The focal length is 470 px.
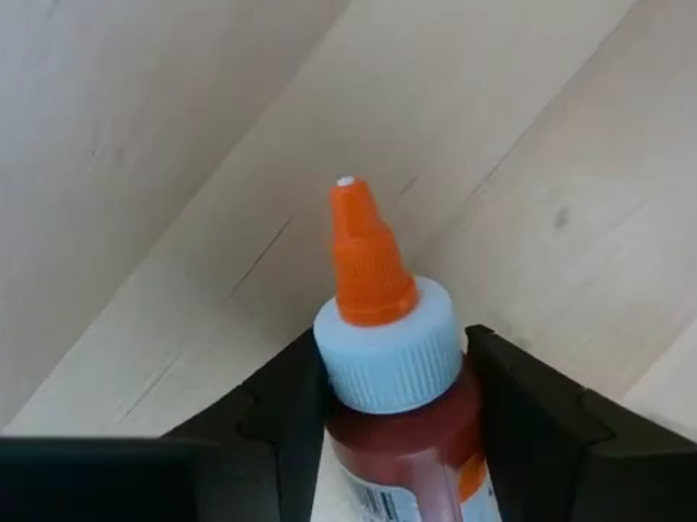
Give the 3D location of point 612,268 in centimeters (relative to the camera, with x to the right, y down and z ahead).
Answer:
(7.4, 0.2, 13.1)

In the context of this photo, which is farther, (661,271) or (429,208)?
(661,271)

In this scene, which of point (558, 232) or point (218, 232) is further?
point (558, 232)

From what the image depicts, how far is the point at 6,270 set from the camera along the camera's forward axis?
3.40 inches

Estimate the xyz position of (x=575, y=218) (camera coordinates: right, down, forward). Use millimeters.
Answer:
(59, -11, 121)

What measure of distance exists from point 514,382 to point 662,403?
11.8 centimetres

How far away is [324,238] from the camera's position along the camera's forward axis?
0.103 metres

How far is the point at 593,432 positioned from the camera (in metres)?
0.060

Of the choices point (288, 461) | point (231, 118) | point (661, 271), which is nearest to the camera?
point (288, 461)

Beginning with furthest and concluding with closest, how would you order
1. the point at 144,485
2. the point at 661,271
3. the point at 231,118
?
1. the point at 661,271
2. the point at 231,118
3. the point at 144,485

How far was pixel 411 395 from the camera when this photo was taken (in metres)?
0.083

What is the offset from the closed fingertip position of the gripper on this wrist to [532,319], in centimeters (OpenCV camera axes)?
(4.0, -0.4, 1.9)

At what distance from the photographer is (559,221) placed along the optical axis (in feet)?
0.394

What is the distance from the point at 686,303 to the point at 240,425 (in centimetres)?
14.7

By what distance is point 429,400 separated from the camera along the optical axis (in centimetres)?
8.5

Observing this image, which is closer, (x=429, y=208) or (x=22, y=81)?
(x=22, y=81)

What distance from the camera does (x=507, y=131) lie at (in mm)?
107

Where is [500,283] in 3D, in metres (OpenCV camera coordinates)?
(0.039, 0.006, 0.121)

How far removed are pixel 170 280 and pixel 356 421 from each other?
47mm

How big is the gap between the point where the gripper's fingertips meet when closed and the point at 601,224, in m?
0.066

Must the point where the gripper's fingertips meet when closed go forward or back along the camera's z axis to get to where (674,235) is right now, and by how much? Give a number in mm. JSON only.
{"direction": "forward", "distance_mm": 25}

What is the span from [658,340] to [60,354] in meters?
0.165

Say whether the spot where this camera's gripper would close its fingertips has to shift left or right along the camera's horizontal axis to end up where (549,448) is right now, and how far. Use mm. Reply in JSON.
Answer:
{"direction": "right", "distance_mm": 18}

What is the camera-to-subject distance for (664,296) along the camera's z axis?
0.142 meters

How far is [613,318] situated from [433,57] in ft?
0.309

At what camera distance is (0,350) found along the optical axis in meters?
0.090

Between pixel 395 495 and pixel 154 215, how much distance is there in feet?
0.227
